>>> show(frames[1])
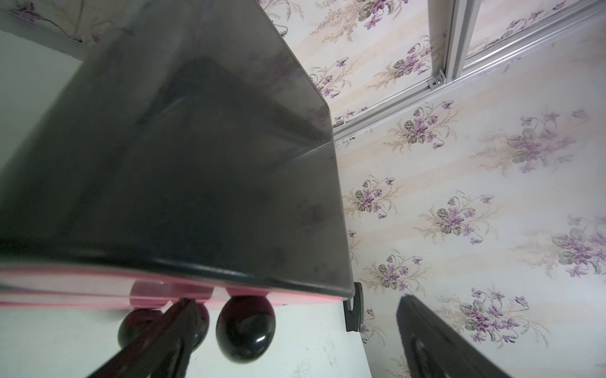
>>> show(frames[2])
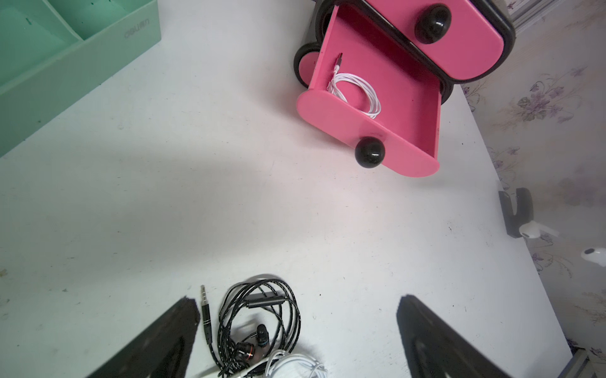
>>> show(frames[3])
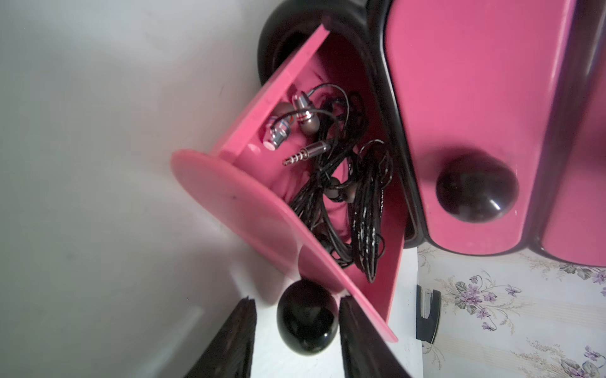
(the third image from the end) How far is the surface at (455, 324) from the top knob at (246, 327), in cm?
64.9 cm
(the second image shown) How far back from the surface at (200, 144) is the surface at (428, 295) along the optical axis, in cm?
8.3 cm
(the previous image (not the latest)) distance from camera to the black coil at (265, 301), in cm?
20.3 cm
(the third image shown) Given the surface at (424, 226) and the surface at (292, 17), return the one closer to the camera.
the surface at (292, 17)
